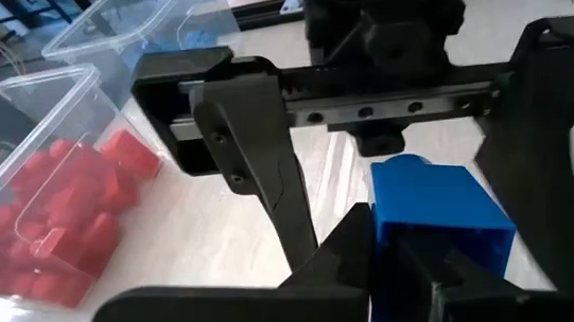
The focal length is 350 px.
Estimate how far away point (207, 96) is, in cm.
10.1
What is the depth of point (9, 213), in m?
0.29
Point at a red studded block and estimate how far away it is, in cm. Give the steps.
Position in the image: (121, 190)
Edges: (119, 167), (119, 211)
Apparent span = 211 − 167 = 44 px
Physical span ≈ 5.1 cm
Distance = focal length × physical span ÷ apparent span = 350 × 5.1 ÷ 44 = 40.6 cm
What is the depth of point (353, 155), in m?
0.38
